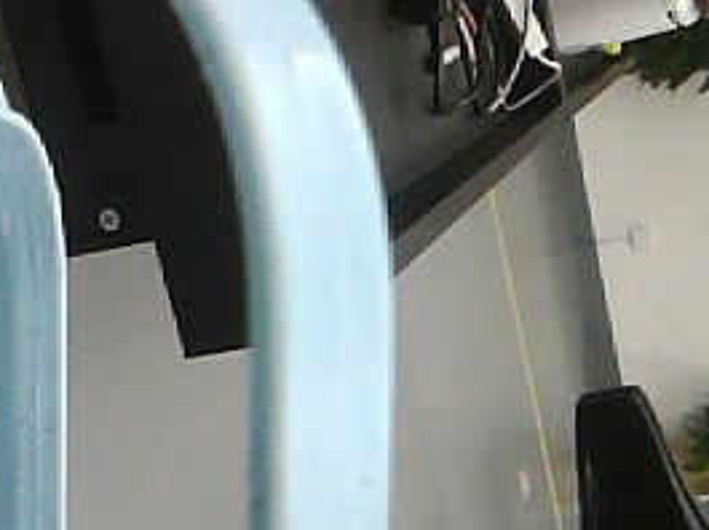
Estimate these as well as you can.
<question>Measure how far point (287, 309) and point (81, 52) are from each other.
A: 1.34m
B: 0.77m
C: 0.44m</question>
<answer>B</answer>
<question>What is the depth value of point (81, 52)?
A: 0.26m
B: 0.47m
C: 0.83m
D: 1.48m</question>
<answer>C</answer>
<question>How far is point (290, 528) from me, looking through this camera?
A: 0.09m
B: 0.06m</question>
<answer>A</answer>
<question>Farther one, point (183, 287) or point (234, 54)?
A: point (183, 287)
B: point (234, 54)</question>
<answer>A</answer>
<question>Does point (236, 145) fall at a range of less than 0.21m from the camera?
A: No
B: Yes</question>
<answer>B</answer>
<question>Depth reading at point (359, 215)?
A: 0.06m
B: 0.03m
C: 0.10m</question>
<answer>C</answer>
